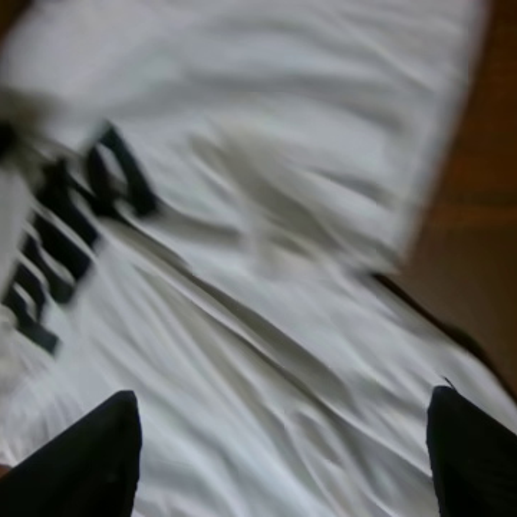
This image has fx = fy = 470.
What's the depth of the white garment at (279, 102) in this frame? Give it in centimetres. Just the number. 29.4
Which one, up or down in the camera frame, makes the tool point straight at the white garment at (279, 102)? up
